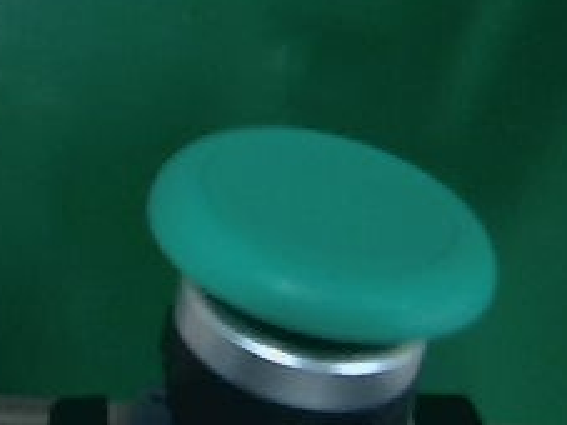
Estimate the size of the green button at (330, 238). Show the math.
Physical size ≈ 4.2 cm
Endpoints: (155, 180), (491, 292)
Size in pixels = √((491 − 155)² + (292 − 180)²) = 354 px
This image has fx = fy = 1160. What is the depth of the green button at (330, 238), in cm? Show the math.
Depth = focal length × physical size / size in pixels = 1160 × 4.2 / 354 = 13.8 cm
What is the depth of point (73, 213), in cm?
18.5
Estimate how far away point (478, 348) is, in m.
0.192
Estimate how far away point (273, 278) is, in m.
0.126
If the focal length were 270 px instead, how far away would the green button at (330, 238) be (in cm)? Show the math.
Depth = focal length × physical size / size in pixels = 270 × 4.2 / 354 = 3.2 cm
